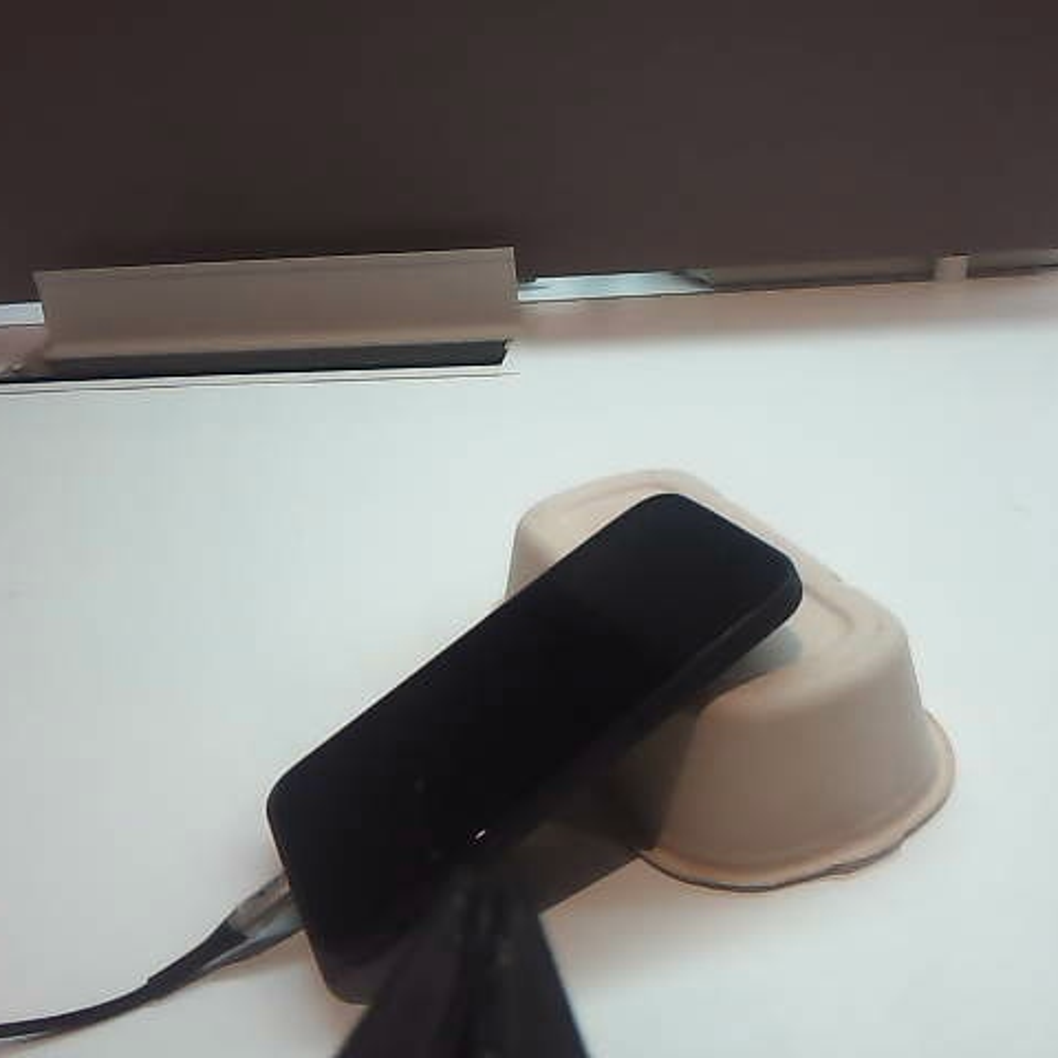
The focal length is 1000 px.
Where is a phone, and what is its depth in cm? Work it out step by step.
Location: (428, 787)
Opposite edges: (299, 905), (730, 524)
Size in pixels = sqrt((730 - 299)^2 + (905 - 524)^2) = 575 px
Real size: about 16.4 cm
Distance from the camera = focal length * real size / size in pixels = 1000 * 16.4 / 575 = 28.5 cm
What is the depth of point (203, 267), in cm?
75.0
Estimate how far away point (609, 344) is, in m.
0.690
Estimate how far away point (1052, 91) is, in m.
0.675
